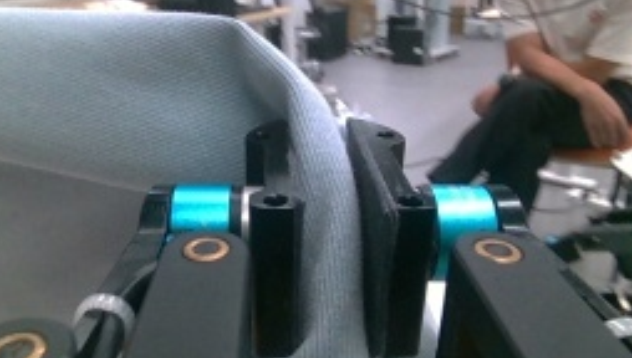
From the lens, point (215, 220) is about 9 cm away.
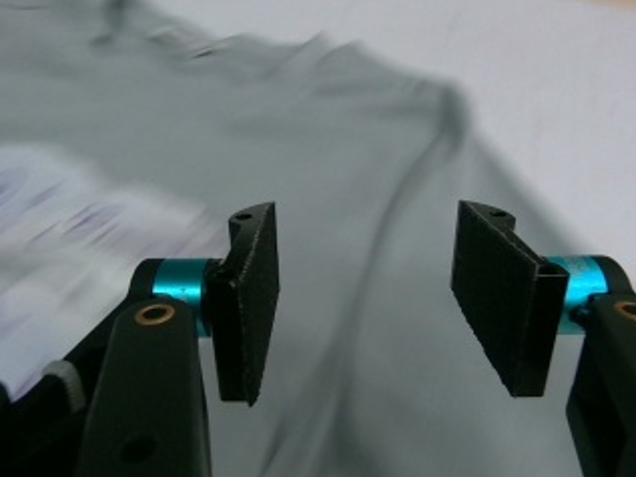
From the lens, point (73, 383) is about 7 cm away.
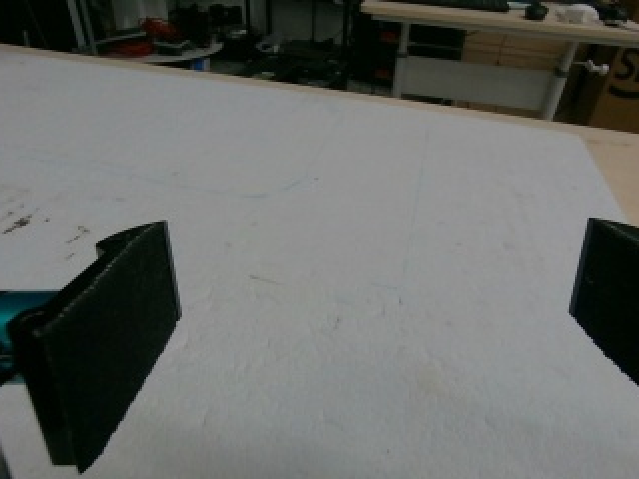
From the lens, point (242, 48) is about 304 cm away.
